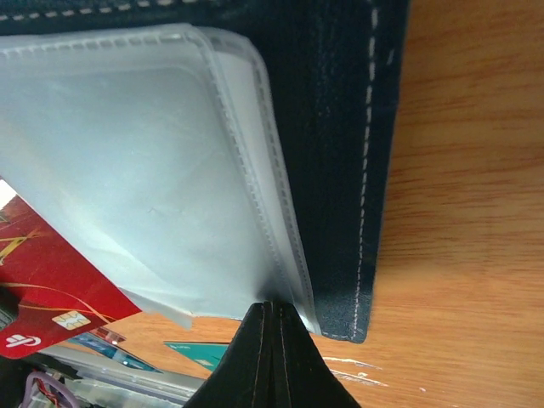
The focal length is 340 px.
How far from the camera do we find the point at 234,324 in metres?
0.13

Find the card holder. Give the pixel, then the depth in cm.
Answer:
[340, 127], 4.8 cm

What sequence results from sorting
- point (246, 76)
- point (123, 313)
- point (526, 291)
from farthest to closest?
point (123, 313), point (526, 291), point (246, 76)

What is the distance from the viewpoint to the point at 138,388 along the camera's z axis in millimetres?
373

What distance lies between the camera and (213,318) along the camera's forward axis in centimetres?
13.6

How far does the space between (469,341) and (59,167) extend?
4.30 inches

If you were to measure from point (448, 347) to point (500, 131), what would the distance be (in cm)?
7.6

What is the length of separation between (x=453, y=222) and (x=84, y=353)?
0.37 metres

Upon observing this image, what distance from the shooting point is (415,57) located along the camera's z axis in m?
0.04

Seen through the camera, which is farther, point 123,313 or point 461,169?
point 123,313

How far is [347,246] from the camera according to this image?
70 mm

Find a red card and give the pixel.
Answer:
(51, 290)

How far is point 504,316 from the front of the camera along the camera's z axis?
7.8cm

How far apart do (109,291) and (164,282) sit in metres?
0.02

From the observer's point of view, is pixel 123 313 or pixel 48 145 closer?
pixel 48 145

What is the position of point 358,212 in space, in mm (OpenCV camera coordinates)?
(16, 2, 61)

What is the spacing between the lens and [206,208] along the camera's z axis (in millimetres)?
66

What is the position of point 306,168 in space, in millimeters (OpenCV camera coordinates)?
(6, -5, 55)

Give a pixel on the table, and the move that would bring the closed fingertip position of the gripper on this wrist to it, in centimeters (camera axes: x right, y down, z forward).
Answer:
(459,213), offset (3.3, -3.2, -3.7)

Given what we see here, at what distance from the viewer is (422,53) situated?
0.04 metres
